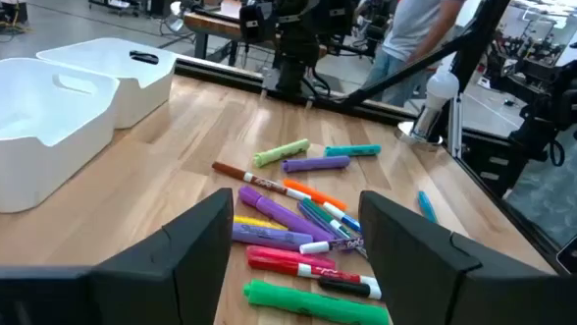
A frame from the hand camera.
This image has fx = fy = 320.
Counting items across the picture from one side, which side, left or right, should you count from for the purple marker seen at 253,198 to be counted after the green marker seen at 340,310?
right

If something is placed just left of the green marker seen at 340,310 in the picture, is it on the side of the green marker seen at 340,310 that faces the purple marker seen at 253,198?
yes

